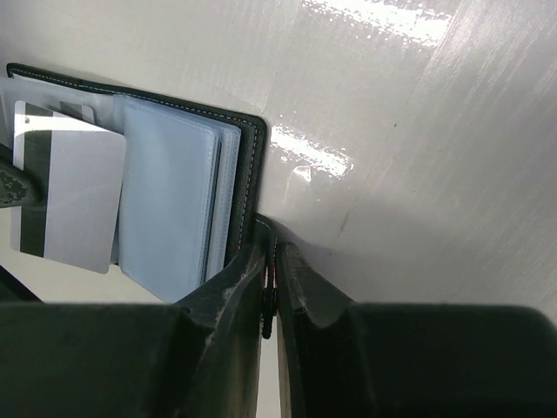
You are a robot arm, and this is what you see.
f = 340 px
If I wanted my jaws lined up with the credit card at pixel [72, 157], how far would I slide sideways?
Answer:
left by 9.9 centimetres
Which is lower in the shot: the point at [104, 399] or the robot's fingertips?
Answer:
the point at [104, 399]
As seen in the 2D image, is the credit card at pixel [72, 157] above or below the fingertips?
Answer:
above
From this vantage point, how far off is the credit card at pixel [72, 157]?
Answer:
16.8 centimetres
